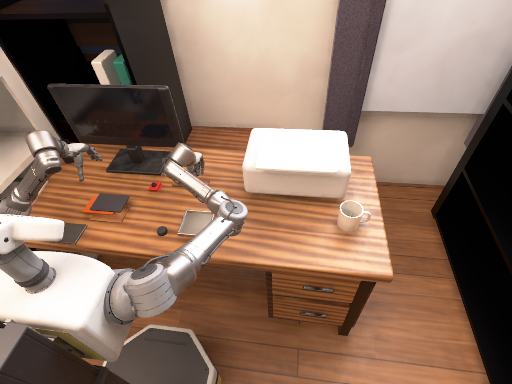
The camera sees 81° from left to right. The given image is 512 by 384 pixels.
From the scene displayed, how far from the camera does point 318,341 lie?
165.3 cm

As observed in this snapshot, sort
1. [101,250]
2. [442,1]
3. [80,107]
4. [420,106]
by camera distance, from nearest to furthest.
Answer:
[101,250]
[80,107]
[442,1]
[420,106]

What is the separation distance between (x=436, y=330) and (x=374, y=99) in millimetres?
1376

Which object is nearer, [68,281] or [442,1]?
[68,281]

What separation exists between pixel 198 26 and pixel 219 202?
4.105 feet

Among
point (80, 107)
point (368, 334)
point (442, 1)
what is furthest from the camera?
point (368, 334)

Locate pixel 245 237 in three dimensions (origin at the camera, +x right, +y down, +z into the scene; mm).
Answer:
(-43, 187, 1234)

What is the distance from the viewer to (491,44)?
1557 mm

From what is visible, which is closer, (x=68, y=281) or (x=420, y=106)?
(x=68, y=281)

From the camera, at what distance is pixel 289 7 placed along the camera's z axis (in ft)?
5.35

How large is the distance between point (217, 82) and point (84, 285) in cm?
163.1

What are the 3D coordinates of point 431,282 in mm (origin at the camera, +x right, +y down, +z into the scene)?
(1078, 556, 1848)

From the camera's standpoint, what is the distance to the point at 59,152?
1036 mm

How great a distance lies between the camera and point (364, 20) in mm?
1522

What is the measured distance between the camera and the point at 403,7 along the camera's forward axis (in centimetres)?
149.2

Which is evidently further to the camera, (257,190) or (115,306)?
(257,190)

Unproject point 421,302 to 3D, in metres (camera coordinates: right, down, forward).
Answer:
(0.972, 0.649, 1.768)

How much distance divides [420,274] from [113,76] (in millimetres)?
2151

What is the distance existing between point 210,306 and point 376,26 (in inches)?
70.46

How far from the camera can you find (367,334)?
65.51 inches

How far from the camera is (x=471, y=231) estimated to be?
203.3 centimetres

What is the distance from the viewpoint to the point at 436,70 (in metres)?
1.69

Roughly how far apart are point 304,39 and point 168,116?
955 mm
